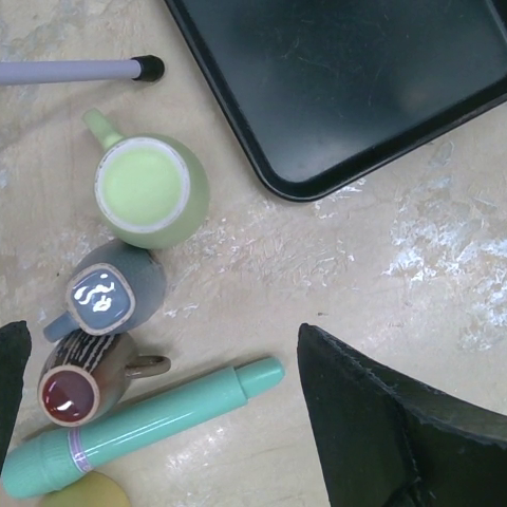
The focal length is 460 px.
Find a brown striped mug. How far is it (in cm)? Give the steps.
Location: (95, 363)
Edges: (71, 333), (117, 400)
Size in the image = √((117 − 71)² + (400 − 333)²) = 81 px
Real size ≈ 5.7 cm
Depth = focal length × real size ÷ size in the image = 460 × 5.7 ÷ 81 = 32.4 cm
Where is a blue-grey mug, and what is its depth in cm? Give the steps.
Location: (116, 284)
Edges: (69, 281), (146, 320)
Size in the image = √((146 − 69)² + (320 − 281)²) = 86 px
Real size ≈ 5.7 cm
Depth = focal length × real size ÷ size in the image = 460 × 5.7 ÷ 86 = 30.5 cm
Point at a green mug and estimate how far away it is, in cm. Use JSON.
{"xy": [151, 185], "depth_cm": 26.9}
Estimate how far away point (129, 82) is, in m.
0.366
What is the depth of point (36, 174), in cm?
37.4
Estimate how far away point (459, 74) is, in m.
0.353
